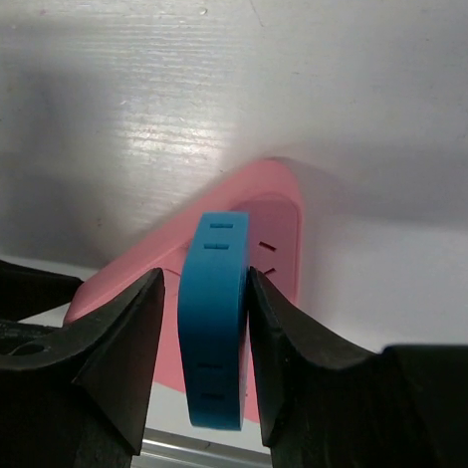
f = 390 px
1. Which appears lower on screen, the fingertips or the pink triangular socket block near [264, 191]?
the fingertips
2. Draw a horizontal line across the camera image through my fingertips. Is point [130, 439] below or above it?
below
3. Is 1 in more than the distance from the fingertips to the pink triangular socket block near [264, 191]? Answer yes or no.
no
